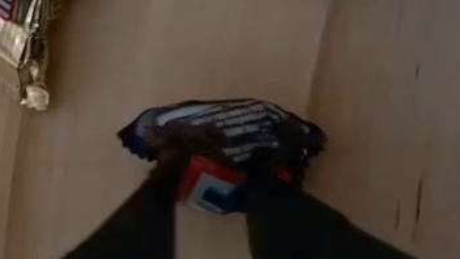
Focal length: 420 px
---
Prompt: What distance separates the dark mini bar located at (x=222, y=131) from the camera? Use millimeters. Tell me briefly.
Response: 98mm, roughly.

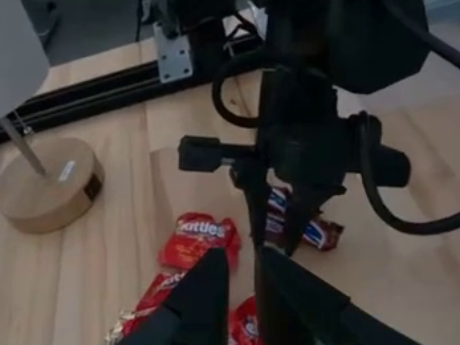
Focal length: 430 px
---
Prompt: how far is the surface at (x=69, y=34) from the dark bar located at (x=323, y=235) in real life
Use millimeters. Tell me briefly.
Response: Around 2757mm, point to point.

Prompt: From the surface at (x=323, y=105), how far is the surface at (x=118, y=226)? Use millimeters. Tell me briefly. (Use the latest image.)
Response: I'd say 287mm.

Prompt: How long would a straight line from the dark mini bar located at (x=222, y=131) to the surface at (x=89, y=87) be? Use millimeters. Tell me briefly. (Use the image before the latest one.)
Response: Roughly 44mm in a straight line.

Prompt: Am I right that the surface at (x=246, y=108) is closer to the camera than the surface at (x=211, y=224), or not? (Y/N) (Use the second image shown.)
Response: N.

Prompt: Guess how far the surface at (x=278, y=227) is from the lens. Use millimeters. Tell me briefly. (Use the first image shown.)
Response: Somewhere near 81mm.

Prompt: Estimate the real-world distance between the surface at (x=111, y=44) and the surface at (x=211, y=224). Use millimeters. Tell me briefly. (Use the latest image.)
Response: Looks like 2325mm.

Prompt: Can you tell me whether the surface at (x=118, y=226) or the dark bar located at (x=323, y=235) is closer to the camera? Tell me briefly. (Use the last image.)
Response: The dark bar located at (x=323, y=235) is nearer the lens.

